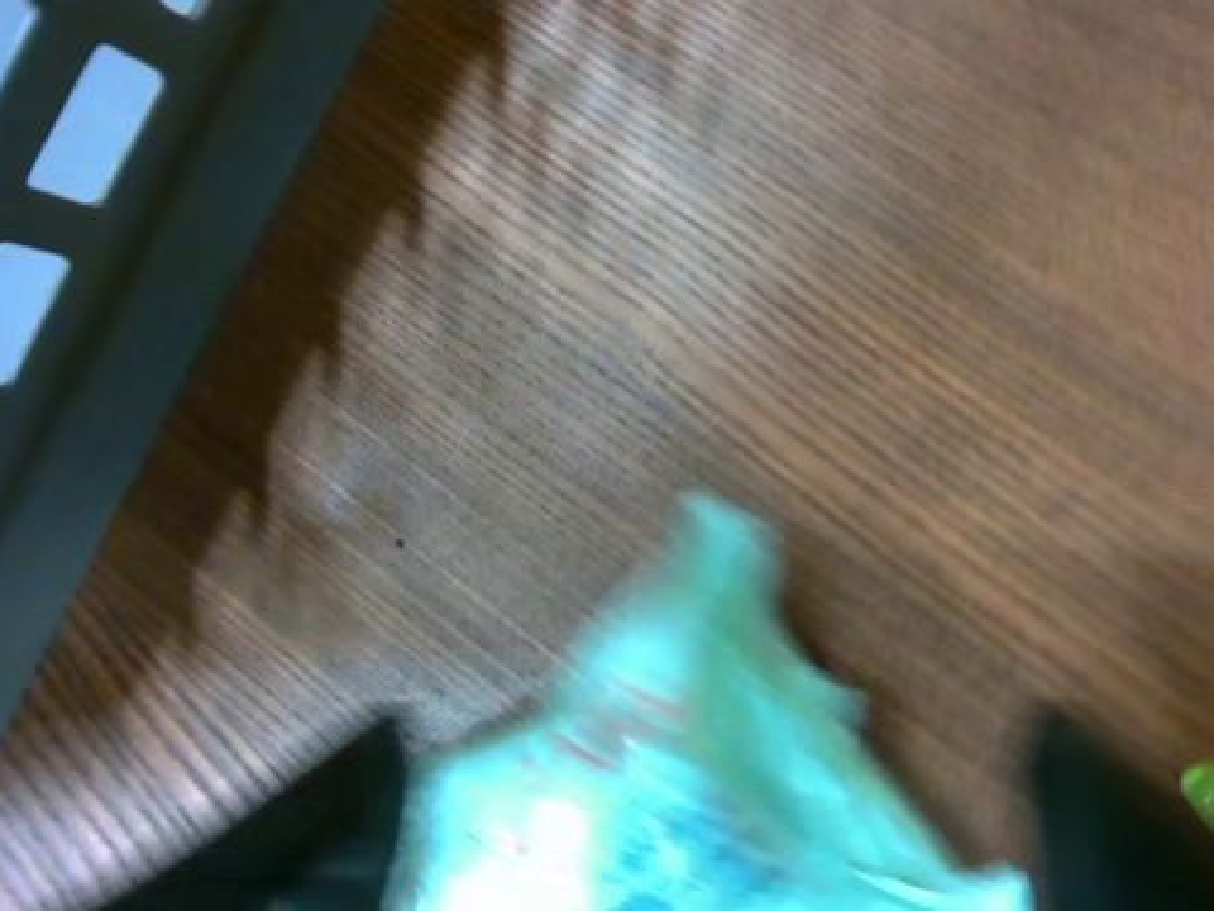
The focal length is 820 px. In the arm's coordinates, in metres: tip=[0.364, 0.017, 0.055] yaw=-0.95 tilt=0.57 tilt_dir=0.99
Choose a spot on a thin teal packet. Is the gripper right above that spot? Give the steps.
Thin teal packet: pixel (686, 793)
Spot straight below the gripper: (792, 659)
Error right in the picture ≈ -0.017 m
Error up in the picture ≈ -0.022 m
Picture right, in the arm's axes = (cos(yaw), sin(yaw)) = (cos(-0.95), sin(-0.95)) = (0.582, -0.813)
Picture up, in the arm's axes = (-sin(yaw), cos(yaw)) = (0.813, 0.582)
Move = error right × picture right + error up × picture up = -0.017 × (0.582, -0.813) + (-0.022) × (0.813, 0.582) = (-0.028, 0.001) m
Goal = tip + move = (0.364, 0.017) + (-0.028, 0.001) = (0.336, 0.018) m
Length of the move = √((-0.028)² + 0.001²) = 0.028 m
Lined up (within 0.02 m)? 0.028 ≥ 0.02, so no
